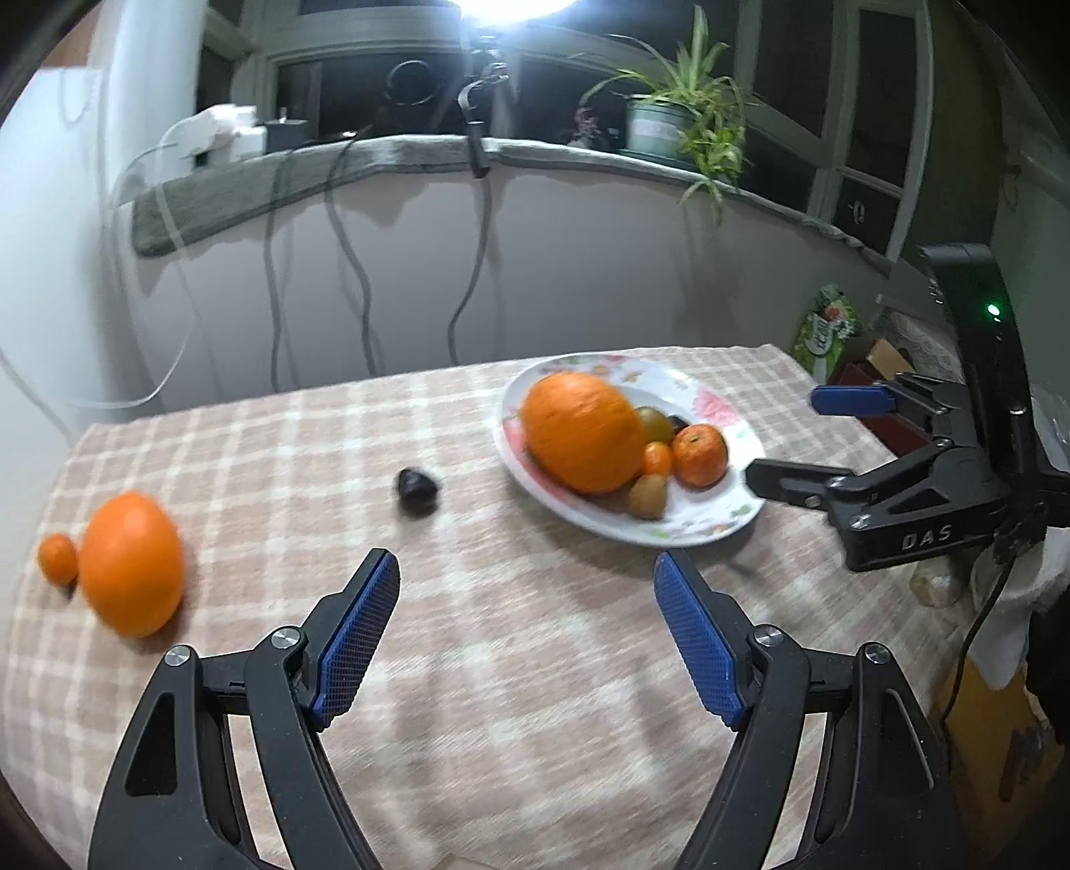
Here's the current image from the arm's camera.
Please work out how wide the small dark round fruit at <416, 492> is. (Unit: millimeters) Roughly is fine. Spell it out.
Twenty-four millimetres.

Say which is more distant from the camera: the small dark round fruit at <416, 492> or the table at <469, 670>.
The small dark round fruit.

